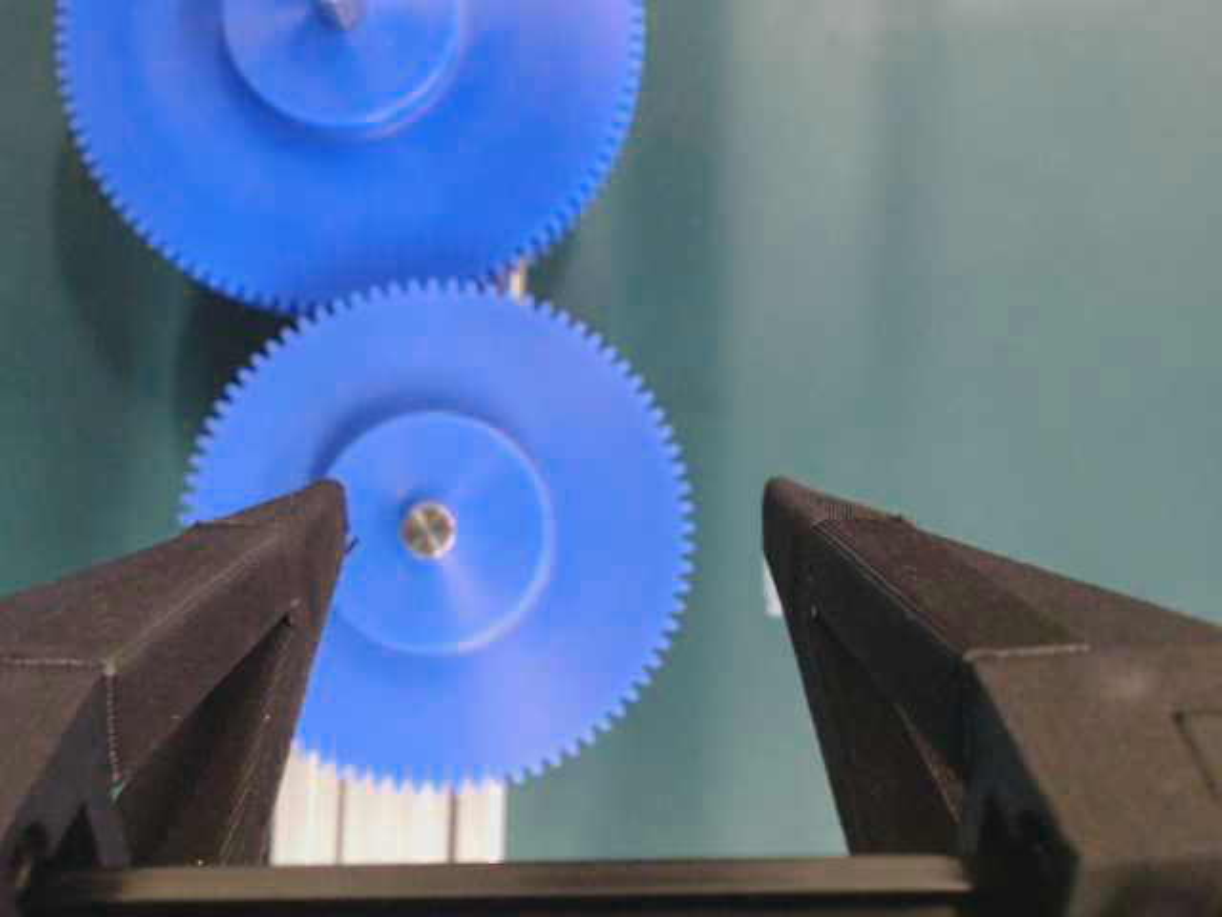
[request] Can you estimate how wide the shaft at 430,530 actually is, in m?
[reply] 0.011 metres
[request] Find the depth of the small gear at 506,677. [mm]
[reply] 283 millimetres
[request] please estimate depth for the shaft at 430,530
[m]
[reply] 0.273 metres
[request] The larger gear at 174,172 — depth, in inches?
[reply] 12.2 inches
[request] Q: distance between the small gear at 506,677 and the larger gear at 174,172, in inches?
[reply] 6.0 inches
